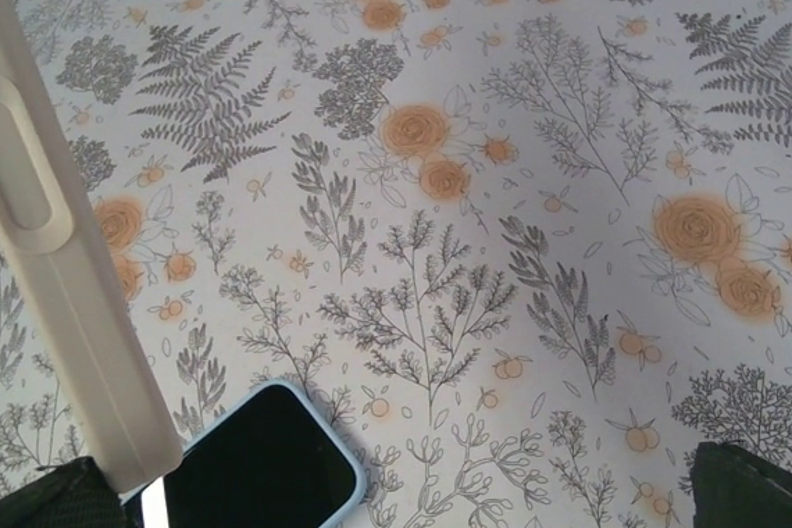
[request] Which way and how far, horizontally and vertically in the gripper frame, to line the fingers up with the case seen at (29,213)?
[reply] Go 5.6 cm left and 4.2 cm up.
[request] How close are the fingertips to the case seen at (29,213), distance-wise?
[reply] That's about 7.1 cm.
